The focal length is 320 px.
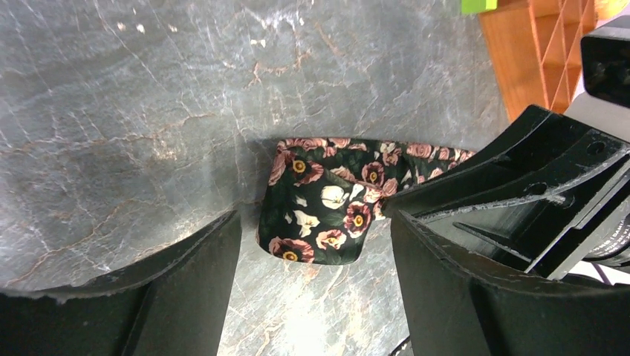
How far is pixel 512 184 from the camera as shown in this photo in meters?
0.177

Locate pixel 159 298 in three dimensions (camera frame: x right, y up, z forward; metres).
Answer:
(-0.037, -0.027, 0.073)

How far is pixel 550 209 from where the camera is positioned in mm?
181

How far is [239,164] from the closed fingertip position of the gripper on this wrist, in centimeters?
5.6

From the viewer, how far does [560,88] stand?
464 mm

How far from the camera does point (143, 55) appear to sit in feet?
0.448

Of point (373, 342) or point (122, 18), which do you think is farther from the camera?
point (373, 342)

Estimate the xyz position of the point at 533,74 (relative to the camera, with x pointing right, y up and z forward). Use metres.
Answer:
(0.247, 0.121, 0.367)

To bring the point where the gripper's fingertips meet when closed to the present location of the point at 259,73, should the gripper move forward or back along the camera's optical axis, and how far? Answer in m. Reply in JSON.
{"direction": "forward", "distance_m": 0.026}

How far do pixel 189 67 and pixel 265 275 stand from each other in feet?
0.411

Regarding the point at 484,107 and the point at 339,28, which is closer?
the point at 339,28

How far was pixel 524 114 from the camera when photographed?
21.0 cm

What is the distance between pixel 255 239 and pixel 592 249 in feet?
0.638

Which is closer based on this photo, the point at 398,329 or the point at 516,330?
the point at 516,330

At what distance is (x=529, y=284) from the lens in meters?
0.068

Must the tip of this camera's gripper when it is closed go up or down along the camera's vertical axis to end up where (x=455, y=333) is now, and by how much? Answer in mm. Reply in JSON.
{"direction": "down", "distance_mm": 20}

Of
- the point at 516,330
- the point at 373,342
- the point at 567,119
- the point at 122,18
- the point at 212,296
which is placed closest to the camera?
the point at 516,330

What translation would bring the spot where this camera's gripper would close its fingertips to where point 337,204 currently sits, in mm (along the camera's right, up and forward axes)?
(11, 6, 17)

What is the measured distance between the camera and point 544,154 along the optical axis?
0.653 ft

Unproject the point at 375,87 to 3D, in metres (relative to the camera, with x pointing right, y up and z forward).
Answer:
(0.042, 0.070, 0.244)

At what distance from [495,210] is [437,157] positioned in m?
0.136

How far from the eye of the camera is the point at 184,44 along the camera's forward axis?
0.147 meters

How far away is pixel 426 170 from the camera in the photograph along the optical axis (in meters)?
0.294

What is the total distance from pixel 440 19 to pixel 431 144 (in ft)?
0.375

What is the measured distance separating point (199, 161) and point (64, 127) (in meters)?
0.055

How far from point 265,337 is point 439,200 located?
14.1 cm

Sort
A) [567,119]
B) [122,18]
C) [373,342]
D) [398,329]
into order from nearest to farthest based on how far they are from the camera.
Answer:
[122,18]
[567,119]
[373,342]
[398,329]
